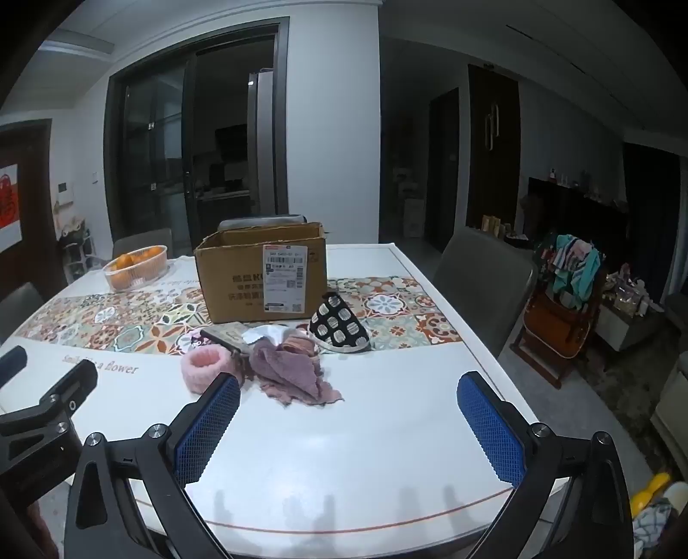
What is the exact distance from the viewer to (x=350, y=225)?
66.54 inches

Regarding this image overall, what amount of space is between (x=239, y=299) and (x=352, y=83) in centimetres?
157.2

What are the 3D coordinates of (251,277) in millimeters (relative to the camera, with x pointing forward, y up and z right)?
(430, 33, -163)

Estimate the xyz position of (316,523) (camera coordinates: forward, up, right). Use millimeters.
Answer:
(173, -207, -28)

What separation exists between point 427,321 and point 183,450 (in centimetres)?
46.1

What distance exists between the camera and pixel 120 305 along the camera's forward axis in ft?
1.74

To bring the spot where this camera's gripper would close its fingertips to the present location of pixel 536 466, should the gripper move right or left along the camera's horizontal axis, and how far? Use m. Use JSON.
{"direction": "right", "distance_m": 0.051}

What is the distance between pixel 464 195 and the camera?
8.075ft

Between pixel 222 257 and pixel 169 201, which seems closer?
pixel 222 257

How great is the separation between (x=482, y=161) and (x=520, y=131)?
70.7cm

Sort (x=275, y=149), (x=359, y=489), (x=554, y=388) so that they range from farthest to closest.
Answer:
(x=275, y=149), (x=554, y=388), (x=359, y=489)

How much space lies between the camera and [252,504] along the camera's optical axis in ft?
0.60

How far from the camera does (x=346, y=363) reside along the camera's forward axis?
37.7 cm

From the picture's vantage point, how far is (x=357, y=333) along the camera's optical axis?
0.39 metres

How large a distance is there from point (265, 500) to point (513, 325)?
0.47m

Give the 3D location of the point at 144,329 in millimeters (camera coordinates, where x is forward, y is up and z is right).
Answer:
(437, -70, -429)

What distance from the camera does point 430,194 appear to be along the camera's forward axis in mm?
3412

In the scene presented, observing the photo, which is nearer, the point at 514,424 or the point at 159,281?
the point at 514,424

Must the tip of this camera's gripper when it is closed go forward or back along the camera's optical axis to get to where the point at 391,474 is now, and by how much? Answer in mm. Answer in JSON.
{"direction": "forward", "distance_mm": 93}

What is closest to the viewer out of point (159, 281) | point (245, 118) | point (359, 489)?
point (359, 489)

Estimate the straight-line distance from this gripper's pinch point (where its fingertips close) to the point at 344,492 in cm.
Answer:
17.1

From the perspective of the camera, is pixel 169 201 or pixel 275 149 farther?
pixel 169 201

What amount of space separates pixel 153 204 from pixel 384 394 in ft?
7.04

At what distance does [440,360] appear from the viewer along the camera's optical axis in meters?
0.38

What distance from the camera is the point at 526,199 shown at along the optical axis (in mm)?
2227

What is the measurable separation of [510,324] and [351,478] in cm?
37.8

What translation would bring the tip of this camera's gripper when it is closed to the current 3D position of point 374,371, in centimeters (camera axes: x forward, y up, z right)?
(23.4, -7.0, 3.6)
